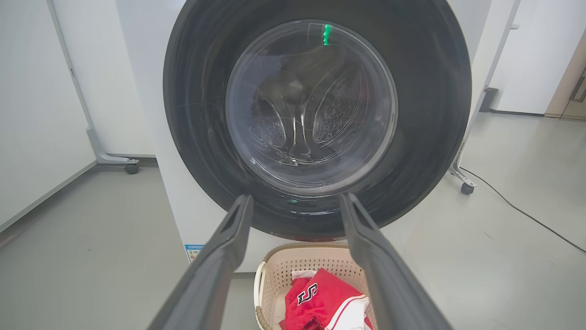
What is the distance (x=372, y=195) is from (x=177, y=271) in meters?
0.509

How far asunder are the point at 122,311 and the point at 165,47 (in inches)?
20.87

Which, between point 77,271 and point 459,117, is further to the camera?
point 77,271

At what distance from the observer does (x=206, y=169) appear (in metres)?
0.423

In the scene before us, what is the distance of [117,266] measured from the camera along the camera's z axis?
1.751ft

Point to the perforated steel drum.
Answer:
[329, 119]

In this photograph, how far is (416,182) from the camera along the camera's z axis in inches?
15.18

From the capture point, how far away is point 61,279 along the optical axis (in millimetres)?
472

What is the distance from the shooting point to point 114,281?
502mm

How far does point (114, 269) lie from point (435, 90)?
761mm

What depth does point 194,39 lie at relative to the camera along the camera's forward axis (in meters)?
0.317

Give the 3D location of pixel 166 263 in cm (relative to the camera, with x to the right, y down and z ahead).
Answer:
(-33.1, 22.9, 57.4)

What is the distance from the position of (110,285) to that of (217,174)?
14.88 inches

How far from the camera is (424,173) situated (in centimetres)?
37.6

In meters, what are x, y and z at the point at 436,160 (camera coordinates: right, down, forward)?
(0.233, -0.025, 0.362)

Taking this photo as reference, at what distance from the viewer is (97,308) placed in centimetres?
44.9
